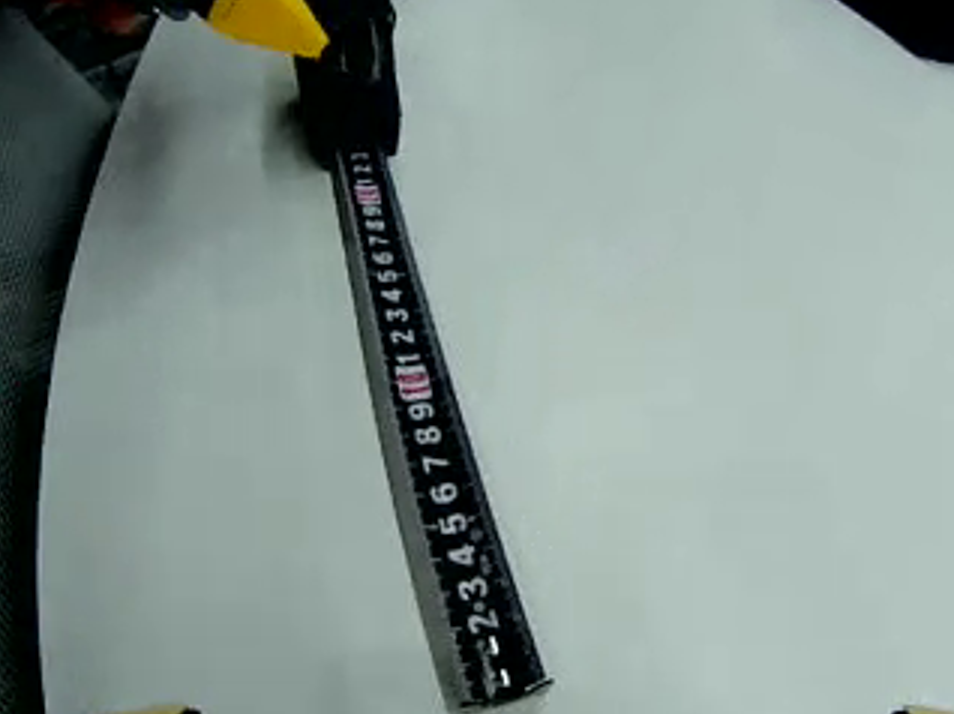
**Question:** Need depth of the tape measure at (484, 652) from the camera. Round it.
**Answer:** Roughly 16 centimetres.

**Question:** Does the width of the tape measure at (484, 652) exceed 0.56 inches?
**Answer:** Yes.

